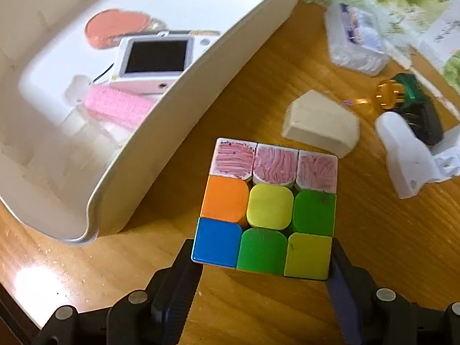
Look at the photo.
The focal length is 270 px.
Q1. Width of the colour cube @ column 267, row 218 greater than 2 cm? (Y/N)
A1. Y

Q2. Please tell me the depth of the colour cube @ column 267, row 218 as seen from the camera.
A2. 100 mm

